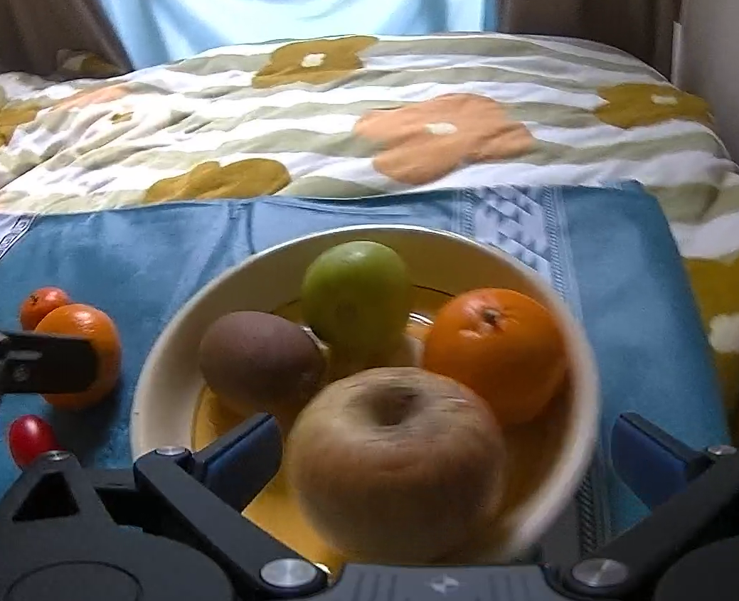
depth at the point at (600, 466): 0.199 metres
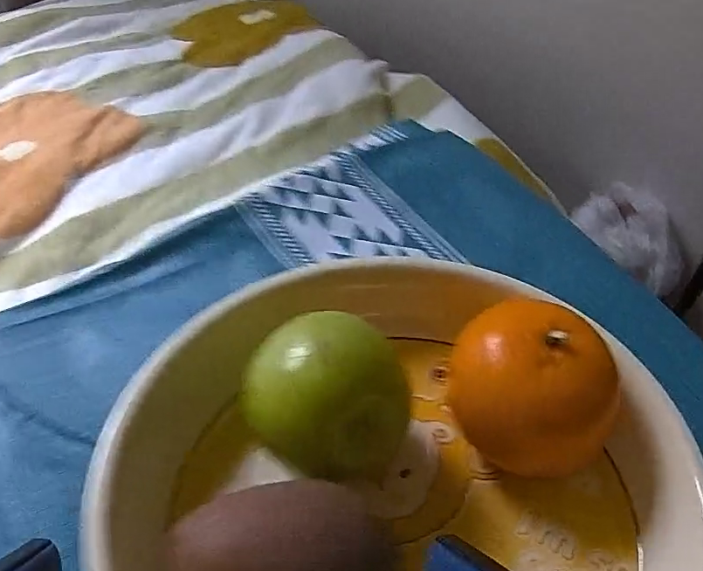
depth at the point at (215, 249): 0.298 metres
